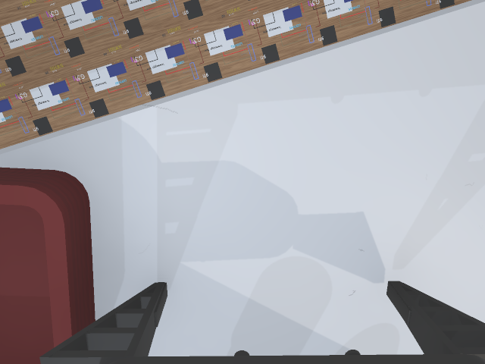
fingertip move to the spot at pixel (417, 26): 5.4 cm right, then 11.3 cm up, then 1.0 cm forward
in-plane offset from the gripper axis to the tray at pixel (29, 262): 10.9 cm left, then 1.6 cm up
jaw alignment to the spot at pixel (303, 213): 1.1 cm right, then 3.5 cm up
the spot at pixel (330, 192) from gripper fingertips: 5.0 cm
